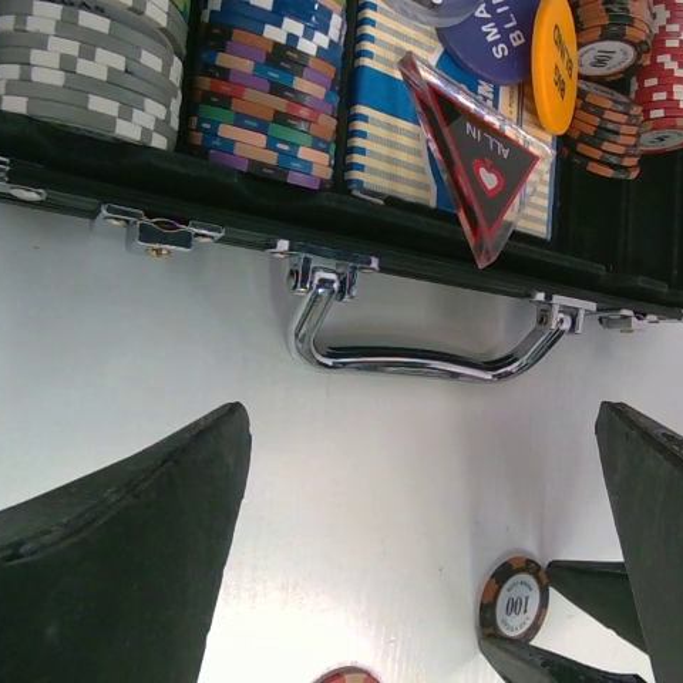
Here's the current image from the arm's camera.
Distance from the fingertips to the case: one hundred thirty-seven millimetres.
